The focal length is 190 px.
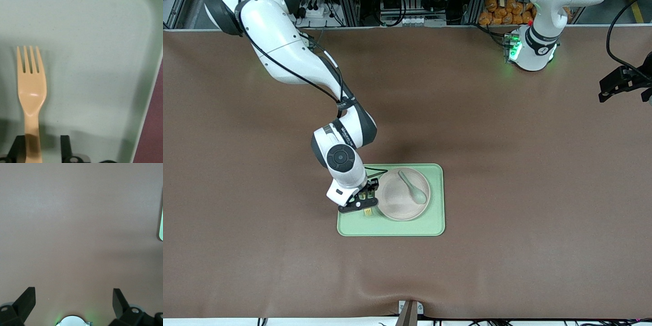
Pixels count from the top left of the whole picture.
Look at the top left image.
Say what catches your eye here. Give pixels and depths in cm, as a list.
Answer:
- fork (30, 91): 15.4 cm

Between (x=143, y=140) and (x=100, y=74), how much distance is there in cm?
7.8

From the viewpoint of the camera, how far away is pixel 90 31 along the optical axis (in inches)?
6.47

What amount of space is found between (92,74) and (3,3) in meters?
0.10

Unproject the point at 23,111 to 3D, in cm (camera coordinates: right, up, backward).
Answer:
(-5.2, -2.7, -16.4)

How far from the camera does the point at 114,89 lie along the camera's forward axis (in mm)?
176

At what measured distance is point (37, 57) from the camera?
15.8 centimetres

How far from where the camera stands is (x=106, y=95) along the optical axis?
176 millimetres

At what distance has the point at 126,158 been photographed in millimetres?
183

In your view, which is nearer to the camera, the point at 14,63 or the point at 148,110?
the point at 14,63

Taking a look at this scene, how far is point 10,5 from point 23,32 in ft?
0.08

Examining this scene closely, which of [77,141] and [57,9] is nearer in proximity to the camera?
[57,9]

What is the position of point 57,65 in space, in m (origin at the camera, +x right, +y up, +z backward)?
(-0.022, 0.014, -0.164)

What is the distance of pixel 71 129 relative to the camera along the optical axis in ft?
0.57

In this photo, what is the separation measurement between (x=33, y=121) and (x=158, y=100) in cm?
11.7

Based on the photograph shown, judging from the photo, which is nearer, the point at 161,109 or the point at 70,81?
the point at 70,81

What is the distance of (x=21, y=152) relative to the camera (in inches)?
5.42

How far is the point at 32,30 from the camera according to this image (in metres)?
0.16
